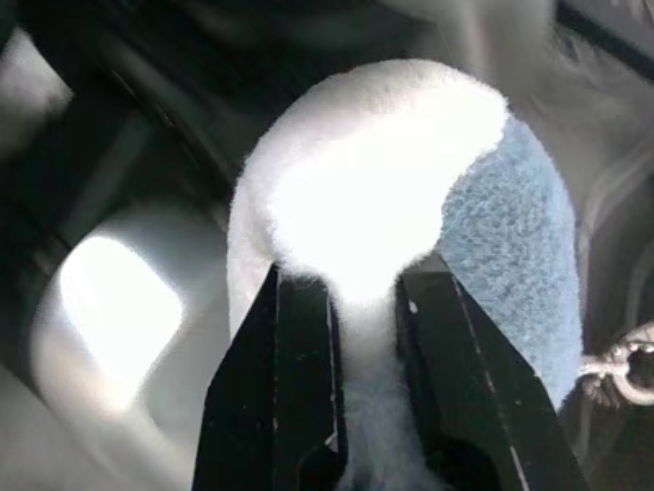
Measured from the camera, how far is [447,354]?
0.077 meters

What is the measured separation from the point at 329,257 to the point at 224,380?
0.072 feet

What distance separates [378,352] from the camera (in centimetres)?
8.5

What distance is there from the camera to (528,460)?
2.62 inches

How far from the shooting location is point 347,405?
7.8 centimetres

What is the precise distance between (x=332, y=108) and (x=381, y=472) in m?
0.053

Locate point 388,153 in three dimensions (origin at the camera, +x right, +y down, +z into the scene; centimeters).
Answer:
(0.9, -1.3, 9.4)

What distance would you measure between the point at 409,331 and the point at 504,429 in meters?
0.017

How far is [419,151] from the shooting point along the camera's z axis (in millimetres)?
96

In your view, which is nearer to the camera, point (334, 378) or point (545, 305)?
point (334, 378)

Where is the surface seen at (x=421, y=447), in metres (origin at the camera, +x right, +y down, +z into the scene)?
(0.010, 0.022, 0.073)

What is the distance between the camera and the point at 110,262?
0.206 meters

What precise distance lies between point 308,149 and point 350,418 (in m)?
0.038

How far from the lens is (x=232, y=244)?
10.9 cm

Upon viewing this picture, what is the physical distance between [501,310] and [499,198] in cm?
1.8

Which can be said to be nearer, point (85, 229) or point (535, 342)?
point (535, 342)

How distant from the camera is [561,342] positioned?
0.373 ft

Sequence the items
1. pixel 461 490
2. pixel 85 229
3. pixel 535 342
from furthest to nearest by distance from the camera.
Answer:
pixel 85 229
pixel 535 342
pixel 461 490

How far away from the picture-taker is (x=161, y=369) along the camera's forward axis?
0.208m

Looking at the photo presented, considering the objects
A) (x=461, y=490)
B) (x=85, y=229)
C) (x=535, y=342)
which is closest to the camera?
(x=461, y=490)

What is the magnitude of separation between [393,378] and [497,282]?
0.033 m

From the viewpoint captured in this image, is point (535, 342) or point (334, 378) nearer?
point (334, 378)

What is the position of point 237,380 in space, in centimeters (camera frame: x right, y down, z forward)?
(-1.0, 1.5, 7.5)
